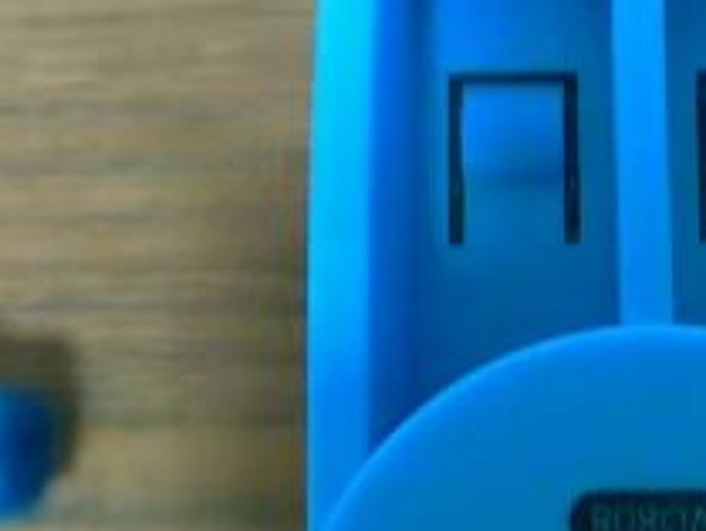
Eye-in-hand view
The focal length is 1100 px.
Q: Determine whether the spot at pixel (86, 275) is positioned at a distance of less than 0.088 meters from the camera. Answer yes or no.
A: No.
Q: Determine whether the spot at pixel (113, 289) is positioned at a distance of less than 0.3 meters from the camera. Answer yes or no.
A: Yes.
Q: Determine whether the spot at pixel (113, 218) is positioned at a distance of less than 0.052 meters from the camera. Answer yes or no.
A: No.
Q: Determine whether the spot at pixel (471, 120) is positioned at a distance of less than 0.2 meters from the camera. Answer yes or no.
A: Yes.
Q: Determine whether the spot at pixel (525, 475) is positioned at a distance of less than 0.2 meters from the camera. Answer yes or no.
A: Yes.
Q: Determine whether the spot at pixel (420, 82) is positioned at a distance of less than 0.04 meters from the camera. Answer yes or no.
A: No.
